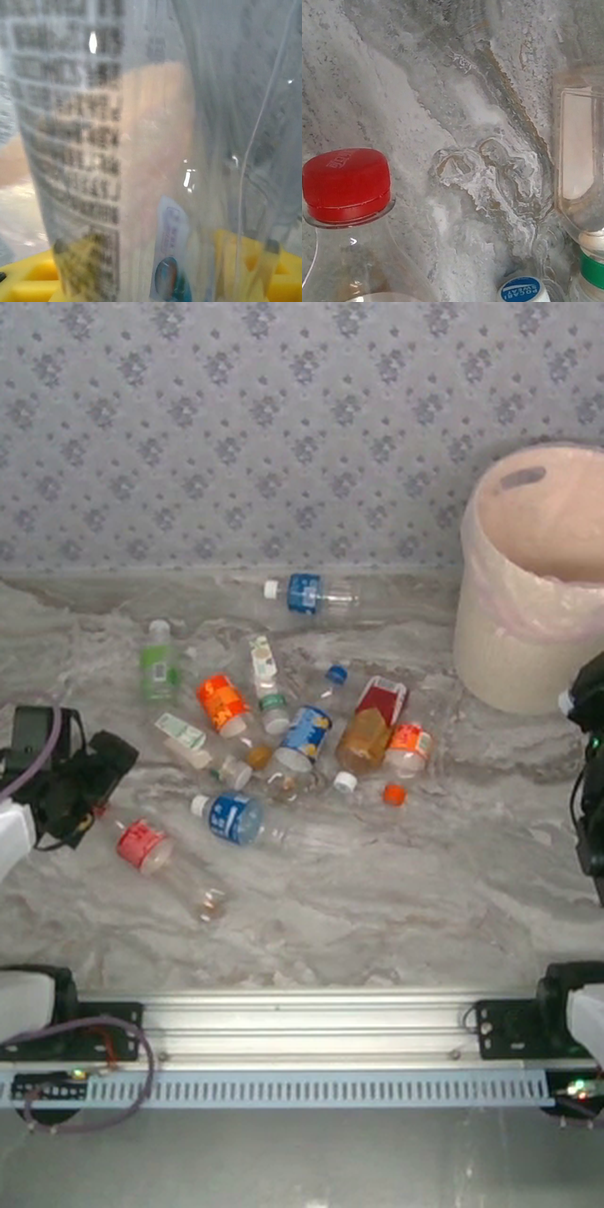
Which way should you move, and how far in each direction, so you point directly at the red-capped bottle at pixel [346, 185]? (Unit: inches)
1.3 to the left and 0.4 up
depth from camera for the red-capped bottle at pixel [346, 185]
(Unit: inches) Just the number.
4.1
